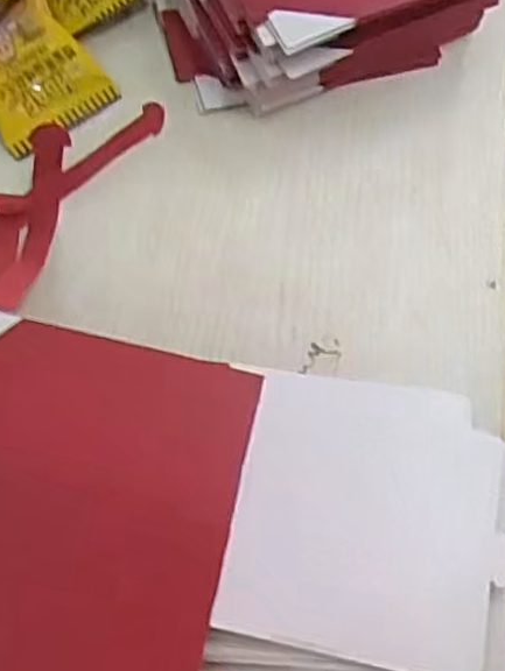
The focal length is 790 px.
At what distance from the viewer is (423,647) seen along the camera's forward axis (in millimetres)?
312

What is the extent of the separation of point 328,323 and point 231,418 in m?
0.092

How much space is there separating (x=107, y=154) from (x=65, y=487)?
0.190m

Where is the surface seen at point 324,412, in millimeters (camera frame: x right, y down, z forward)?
(30, 32, 336)

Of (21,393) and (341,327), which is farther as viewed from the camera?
(341,327)

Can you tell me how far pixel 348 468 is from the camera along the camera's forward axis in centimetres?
33.2

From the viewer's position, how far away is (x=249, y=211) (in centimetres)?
41.6

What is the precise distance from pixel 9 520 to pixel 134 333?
0.387 ft

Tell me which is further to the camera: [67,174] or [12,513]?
[67,174]

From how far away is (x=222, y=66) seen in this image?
0.432m

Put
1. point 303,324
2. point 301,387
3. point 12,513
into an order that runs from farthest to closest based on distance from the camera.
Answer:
point 303,324 → point 301,387 → point 12,513

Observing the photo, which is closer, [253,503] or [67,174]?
[253,503]

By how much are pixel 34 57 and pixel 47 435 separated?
0.744ft

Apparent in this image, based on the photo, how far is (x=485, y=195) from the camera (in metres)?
0.423

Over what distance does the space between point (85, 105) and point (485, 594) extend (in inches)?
12.63

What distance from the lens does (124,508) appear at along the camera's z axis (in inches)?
12.12

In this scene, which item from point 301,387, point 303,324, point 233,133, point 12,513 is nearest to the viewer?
point 12,513

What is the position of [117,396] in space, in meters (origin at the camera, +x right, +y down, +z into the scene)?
(-0.055, 0.025, 0.322)

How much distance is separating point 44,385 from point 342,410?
12.4cm

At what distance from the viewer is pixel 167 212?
41.9cm

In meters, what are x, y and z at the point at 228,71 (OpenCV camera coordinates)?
(-0.014, -0.146, 0.430)

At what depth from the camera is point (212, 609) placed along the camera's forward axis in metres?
0.300

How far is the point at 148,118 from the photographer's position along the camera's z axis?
419 millimetres
